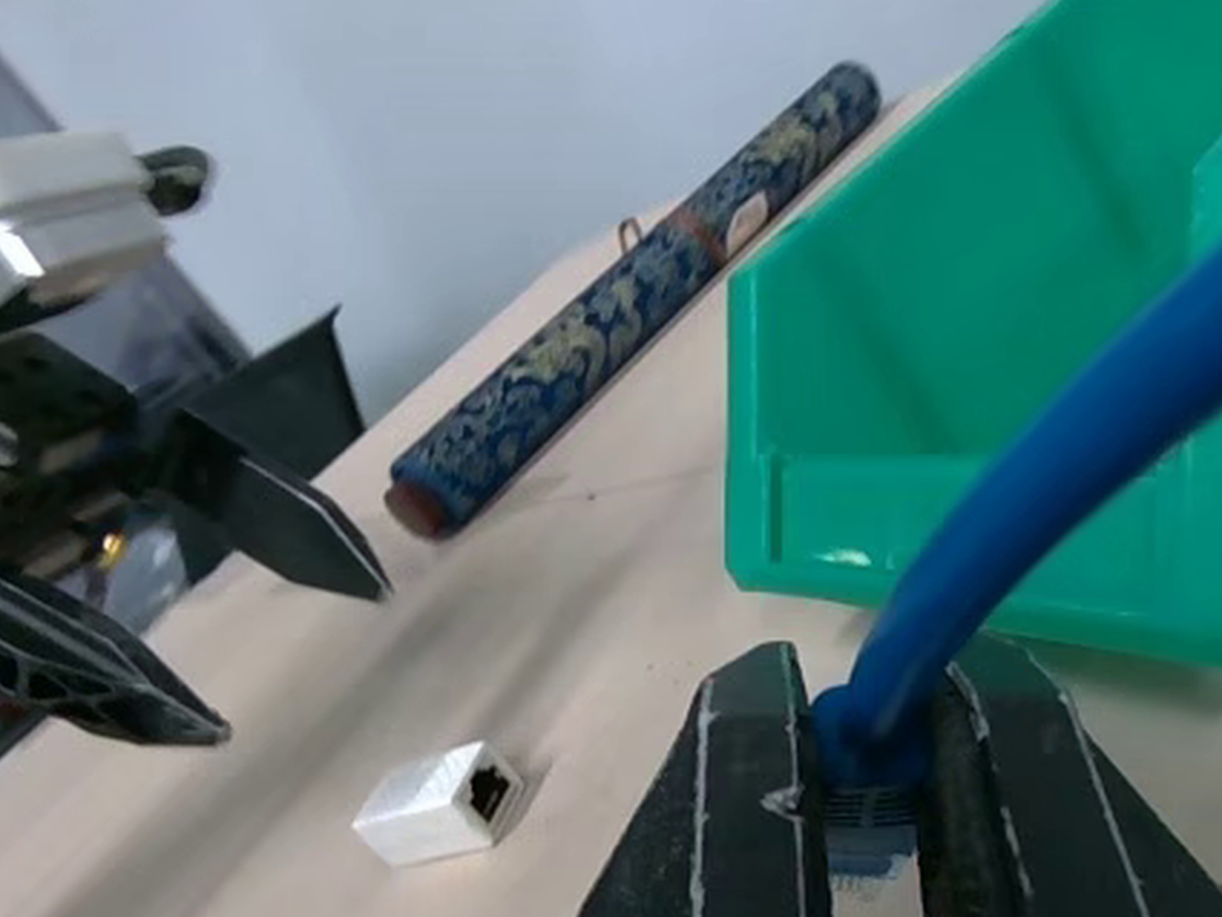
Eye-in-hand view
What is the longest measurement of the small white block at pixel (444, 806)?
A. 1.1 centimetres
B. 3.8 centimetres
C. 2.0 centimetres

B

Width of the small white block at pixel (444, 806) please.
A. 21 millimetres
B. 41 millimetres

A

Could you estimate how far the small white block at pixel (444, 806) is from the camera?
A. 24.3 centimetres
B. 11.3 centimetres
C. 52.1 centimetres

A

